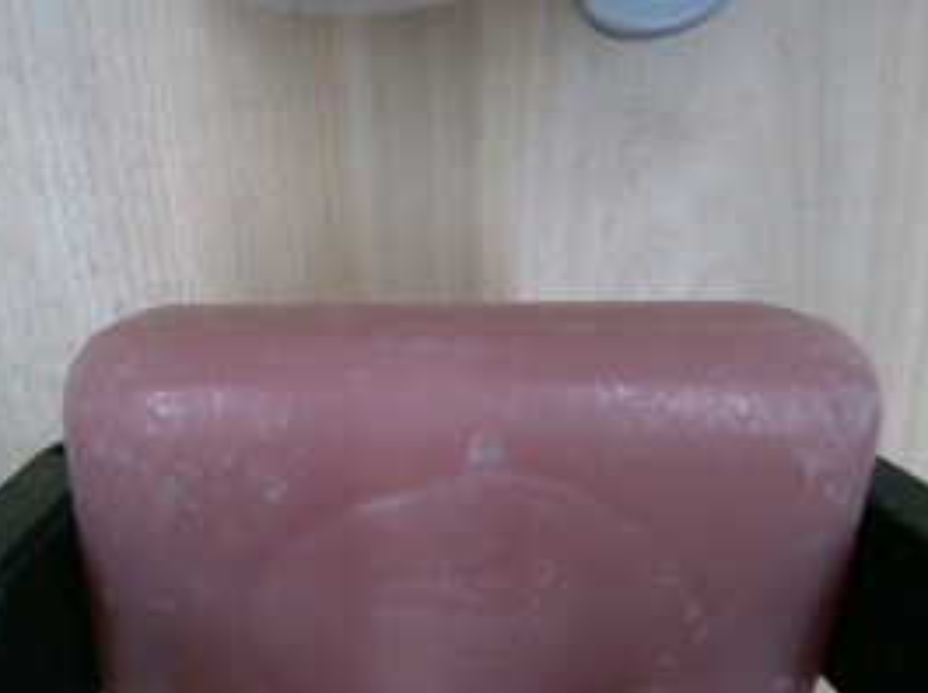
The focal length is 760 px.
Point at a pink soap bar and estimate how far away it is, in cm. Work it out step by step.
Location: (471, 523)
Opposite edges: (85, 551), (849, 551)
Span in pixels = 849 − 85 = 764 px
Physical span ≈ 7.5 cm
Distance = focal length × physical span / span in pixels = 760 × 7.5 / 764 = 7.5 cm
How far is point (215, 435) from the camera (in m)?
0.068
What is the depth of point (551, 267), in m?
0.141
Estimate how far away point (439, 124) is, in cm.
13.2
